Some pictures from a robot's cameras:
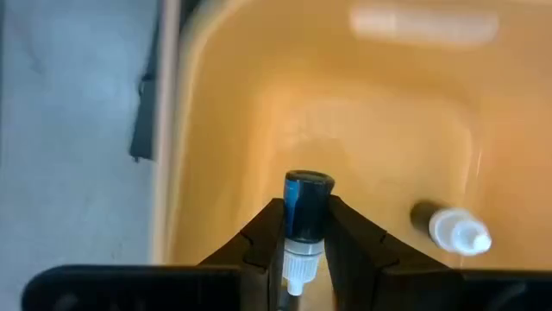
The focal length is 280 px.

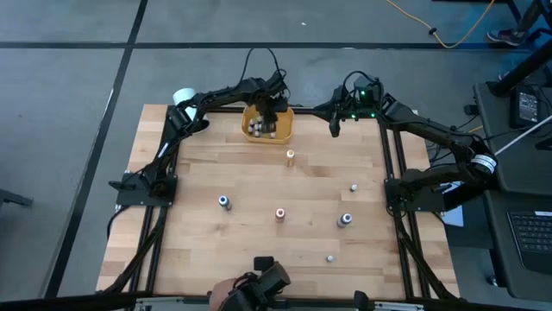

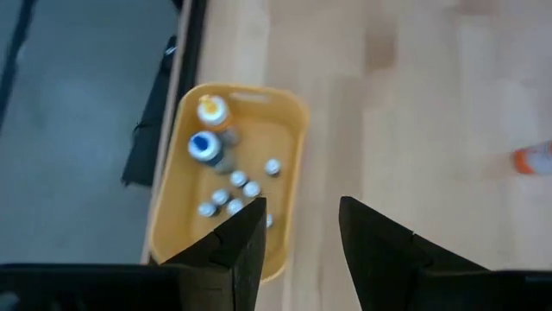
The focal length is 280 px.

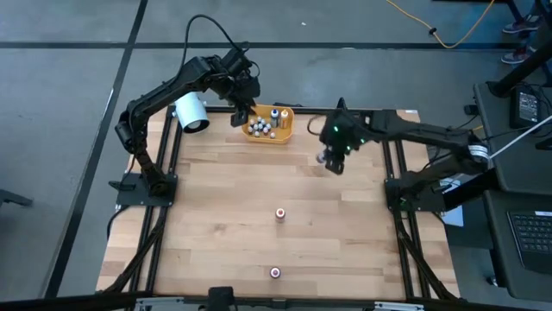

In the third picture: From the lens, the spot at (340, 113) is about 38.7 centimetres away.
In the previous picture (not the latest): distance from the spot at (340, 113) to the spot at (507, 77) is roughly 24.3 centimetres
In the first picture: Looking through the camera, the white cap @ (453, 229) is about 11.5 centimetres away.
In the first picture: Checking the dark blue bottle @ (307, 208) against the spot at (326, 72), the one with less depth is the dark blue bottle @ (307, 208).
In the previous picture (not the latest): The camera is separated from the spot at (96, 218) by 119.0 centimetres.
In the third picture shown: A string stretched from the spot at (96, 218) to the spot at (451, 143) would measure 133.5 centimetres.
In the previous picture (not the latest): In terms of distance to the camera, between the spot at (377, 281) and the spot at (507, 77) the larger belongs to the spot at (507, 77).
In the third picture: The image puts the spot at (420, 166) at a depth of 36.7 centimetres.
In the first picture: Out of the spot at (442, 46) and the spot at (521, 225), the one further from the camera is the spot at (442, 46).
